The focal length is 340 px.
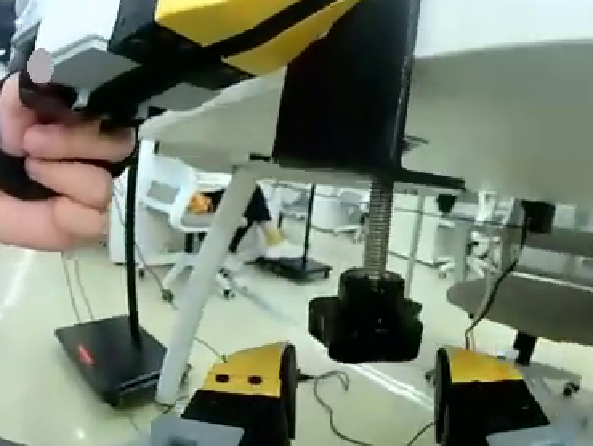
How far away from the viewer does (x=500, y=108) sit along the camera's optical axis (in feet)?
0.254

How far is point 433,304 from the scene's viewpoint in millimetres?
1998

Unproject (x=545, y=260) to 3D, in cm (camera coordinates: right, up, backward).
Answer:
(88.3, -16.4, -97.8)

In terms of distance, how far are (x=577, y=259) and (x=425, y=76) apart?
4.154 ft

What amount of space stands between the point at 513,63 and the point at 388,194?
0.056 meters

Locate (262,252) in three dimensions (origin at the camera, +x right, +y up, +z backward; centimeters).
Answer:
(-24.2, -20.6, -234.3)

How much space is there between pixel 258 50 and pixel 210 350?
1.325 metres

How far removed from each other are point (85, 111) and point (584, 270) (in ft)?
4.383

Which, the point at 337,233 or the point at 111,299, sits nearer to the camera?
the point at 111,299

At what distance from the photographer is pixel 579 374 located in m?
0.938

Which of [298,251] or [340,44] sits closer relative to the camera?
[340,44]

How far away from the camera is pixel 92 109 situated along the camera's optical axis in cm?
11.7

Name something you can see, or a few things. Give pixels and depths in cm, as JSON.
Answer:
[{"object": "round black screw knob", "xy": [366, 321], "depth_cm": 9.9}, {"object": "black metal clamp bracket", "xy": [346, 85], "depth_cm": 7.6}]

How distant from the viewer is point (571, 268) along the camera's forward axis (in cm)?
90.5

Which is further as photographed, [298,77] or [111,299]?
[111,299]

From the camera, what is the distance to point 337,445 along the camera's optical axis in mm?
778

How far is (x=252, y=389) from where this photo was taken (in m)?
0.086

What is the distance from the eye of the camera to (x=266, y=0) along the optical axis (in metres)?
0.067
